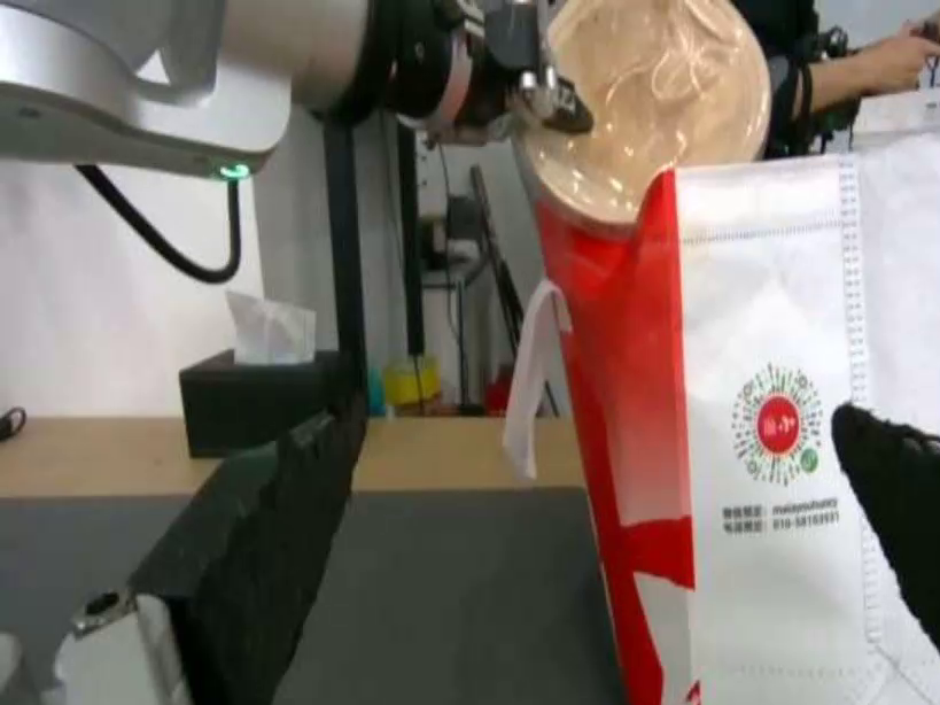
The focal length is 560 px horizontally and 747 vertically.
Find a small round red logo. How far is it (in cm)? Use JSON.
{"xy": [778, 417], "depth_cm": 28.4}
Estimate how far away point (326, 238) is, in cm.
110.1
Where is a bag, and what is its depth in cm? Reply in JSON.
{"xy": [893, 279], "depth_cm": 27.7}
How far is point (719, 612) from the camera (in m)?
0.30
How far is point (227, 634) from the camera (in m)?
0.08
